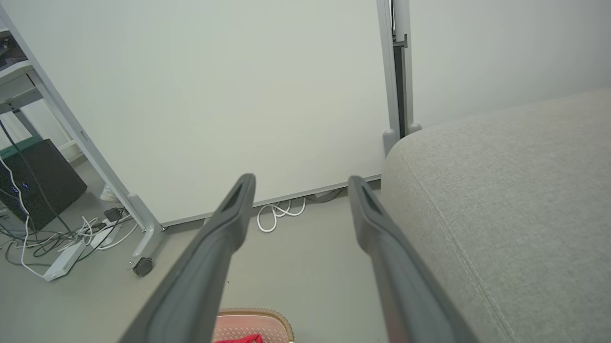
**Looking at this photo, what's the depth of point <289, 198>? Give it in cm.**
87.5

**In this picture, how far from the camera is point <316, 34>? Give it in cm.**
60.1

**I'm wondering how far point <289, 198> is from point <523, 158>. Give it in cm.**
68.7

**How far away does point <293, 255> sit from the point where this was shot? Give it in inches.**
28.5

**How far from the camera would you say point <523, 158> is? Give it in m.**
0.288

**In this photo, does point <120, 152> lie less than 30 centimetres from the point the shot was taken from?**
no

